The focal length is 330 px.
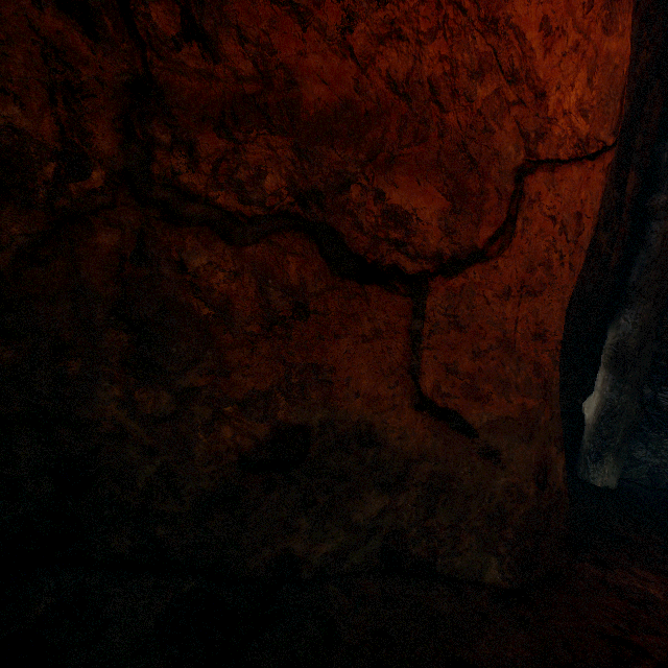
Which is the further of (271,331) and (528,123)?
(528,123)

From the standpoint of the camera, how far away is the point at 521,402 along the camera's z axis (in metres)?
1.75

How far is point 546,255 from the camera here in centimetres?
185

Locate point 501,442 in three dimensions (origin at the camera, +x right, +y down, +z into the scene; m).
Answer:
(0.83, 0.53, 1.65)

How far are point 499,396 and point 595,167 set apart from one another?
147cm

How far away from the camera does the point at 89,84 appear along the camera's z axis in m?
0.87

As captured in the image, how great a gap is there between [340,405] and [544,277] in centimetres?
139

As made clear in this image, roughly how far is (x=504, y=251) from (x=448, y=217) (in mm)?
385

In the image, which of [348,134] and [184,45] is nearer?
[184,45]

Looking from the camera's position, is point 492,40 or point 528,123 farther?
point 528,123

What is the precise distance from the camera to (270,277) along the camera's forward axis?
4.01 feet

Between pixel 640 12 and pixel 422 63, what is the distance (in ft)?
9.50

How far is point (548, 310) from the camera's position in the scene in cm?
192

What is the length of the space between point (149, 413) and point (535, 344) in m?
1.93

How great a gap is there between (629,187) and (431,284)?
3095 mm

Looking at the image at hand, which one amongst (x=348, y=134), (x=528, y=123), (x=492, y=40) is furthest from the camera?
(x=528, y=123)

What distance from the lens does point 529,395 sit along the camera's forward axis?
70.7 inches

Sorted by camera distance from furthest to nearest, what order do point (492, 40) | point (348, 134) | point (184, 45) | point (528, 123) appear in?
point (528, 123), point (492, 40), point (348, 134), point (184, 45)

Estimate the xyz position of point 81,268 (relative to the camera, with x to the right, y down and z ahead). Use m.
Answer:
(-0.75, -0.19, 0.99)

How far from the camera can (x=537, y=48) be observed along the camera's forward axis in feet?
4.96

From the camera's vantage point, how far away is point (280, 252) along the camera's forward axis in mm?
1224

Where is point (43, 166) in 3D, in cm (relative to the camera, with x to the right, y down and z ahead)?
(-79, -45, 90)

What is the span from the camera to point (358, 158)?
1.27m
